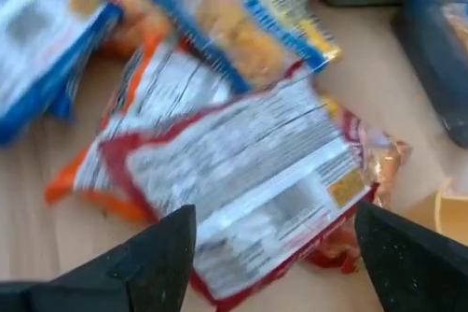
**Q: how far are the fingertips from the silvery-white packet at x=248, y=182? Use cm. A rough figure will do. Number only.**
5

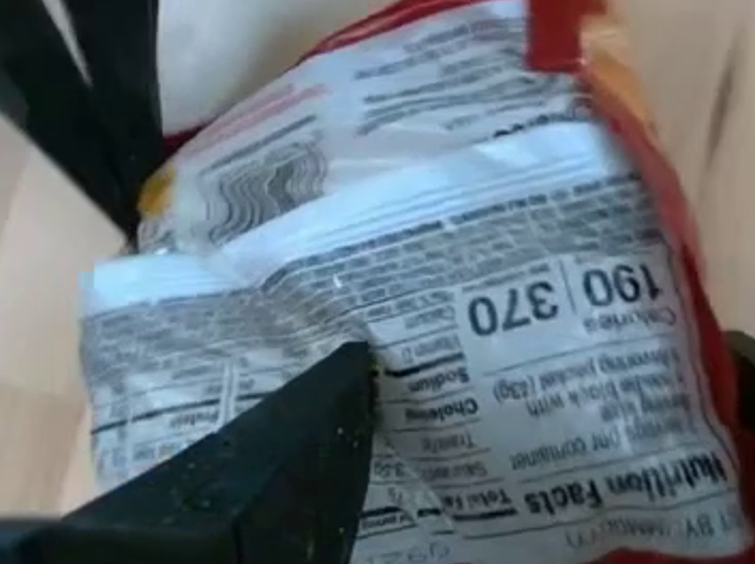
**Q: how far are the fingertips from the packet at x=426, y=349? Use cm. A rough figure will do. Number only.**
2

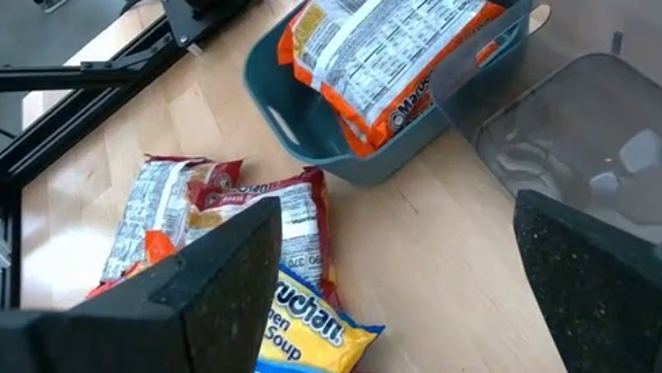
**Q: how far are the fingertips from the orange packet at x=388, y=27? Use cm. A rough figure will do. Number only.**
22

